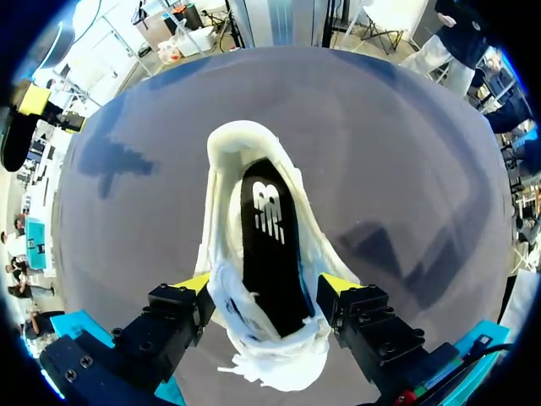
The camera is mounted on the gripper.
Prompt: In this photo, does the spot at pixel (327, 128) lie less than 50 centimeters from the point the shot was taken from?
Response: yes

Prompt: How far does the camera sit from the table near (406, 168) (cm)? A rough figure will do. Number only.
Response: 20

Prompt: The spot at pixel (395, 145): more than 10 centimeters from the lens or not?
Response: yes

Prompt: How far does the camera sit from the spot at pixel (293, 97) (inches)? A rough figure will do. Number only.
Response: 9

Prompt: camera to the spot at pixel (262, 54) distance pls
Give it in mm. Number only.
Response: 256

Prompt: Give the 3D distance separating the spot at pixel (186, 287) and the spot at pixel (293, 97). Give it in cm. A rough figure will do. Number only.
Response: 27

